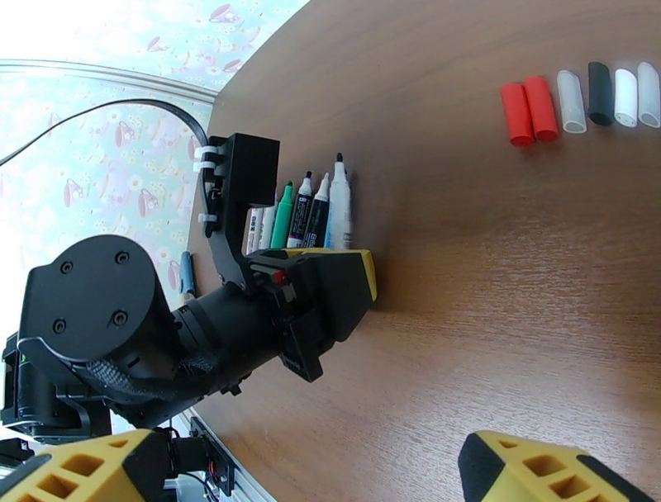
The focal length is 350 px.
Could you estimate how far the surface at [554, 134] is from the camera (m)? Close to 0.148 m.
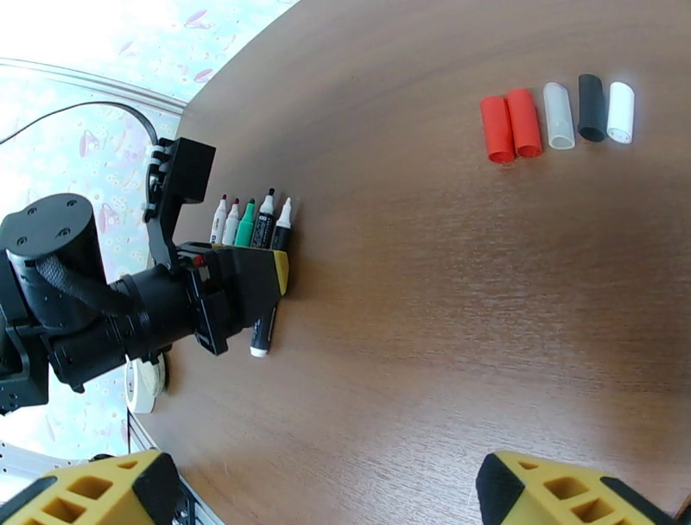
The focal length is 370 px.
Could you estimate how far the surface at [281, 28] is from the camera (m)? Close to 0.425 m.
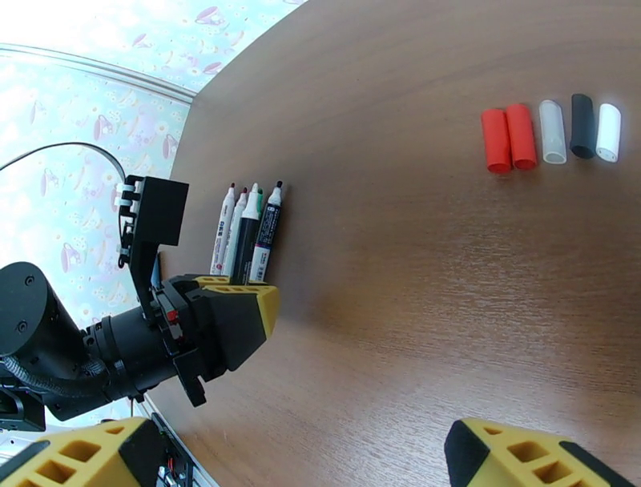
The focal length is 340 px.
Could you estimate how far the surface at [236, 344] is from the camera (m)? Close to 0.226 m.
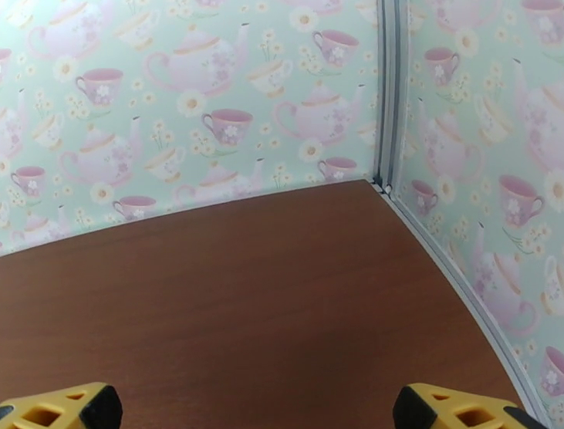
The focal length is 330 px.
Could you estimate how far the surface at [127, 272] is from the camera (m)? Close to 0.348 m.
